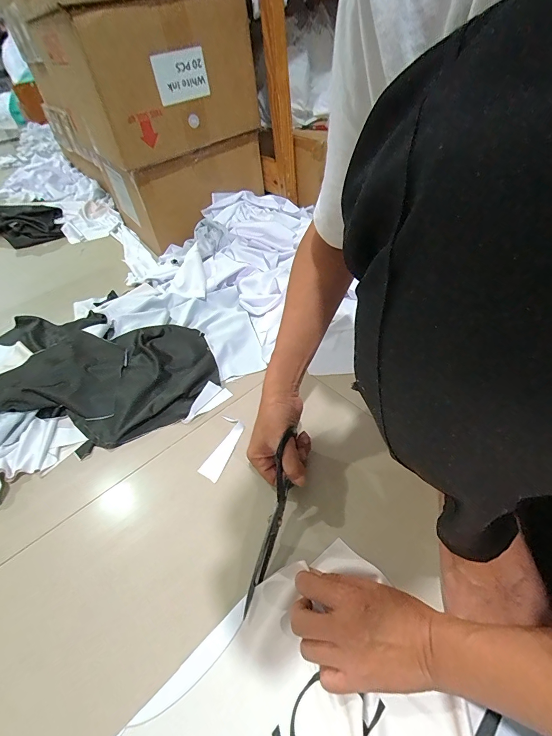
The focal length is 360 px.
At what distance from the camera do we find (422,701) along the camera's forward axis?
1.125 feet

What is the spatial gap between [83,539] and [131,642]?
147 millimetres

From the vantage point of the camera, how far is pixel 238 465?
1.775 ft

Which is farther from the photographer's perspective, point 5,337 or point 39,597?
point 5,337

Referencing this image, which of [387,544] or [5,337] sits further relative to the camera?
[5,337]

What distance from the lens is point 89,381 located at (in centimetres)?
62.0

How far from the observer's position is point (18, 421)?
0.593m

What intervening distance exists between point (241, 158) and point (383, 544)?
3.184 feet

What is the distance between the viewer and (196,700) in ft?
1.190

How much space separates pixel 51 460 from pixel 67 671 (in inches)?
11.18

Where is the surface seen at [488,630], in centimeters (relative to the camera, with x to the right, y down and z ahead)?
(16.9, 20.8, 29.0)

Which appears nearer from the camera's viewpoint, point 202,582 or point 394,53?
point 394,53

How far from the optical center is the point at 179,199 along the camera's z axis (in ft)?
3.053

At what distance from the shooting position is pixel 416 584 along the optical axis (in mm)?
415

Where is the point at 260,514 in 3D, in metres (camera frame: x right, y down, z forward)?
(-0.020, 0.195, 0.487)

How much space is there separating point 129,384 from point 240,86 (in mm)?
769

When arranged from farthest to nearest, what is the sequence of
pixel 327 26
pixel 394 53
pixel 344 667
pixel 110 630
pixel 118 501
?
pixel 327 26 > pixel 118 501 > pixel 110 630 > pixel 344 667 > pixel 394 53

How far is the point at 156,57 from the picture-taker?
72.3 centimetres

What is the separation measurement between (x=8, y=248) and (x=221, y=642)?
4.276 feet

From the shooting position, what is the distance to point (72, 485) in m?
0.539

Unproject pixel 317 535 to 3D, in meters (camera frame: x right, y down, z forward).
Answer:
(0.053, 0.212, 0.463)

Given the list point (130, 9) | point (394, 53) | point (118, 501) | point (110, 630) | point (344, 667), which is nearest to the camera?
point (394, 53)

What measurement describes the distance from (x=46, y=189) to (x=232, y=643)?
157.9 centimetres
